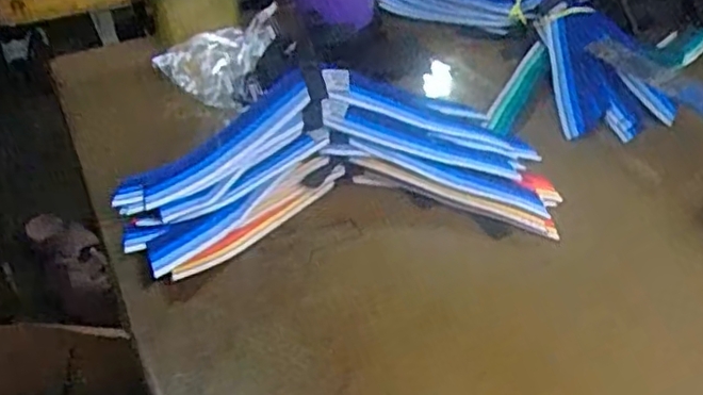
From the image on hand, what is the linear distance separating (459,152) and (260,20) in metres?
0.271

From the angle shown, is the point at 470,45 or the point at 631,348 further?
the point at 470,45

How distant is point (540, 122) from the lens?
69.9 centimetres

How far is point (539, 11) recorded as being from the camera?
808mm

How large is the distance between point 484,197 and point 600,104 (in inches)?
7.68

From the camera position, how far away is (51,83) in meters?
0.829

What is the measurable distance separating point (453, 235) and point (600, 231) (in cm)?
12.0

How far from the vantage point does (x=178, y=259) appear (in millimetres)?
536

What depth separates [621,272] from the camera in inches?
21.30

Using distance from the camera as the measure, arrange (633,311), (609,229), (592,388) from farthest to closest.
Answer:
(609,229), (633,311), (592,388)

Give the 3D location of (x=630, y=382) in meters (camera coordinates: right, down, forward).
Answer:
(0.181, 0.121, 0.468)

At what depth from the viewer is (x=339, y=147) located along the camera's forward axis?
63.2 cm

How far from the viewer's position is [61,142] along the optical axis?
0.882m

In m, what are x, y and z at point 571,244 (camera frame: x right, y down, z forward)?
(0.177, 0.038, 0.573)

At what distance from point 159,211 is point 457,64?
43.4cm

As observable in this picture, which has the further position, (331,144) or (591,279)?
(331,144)

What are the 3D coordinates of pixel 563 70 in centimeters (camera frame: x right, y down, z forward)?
(22.3, -13.3, 74.3)

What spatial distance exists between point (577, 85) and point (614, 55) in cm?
4.8

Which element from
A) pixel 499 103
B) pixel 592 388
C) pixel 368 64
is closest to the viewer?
pixel 592 388

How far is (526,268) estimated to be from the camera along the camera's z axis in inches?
21.52

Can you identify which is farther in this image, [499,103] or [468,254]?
[499,103]

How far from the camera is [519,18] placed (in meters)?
0.818

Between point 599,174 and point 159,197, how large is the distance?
38.9 centimetres
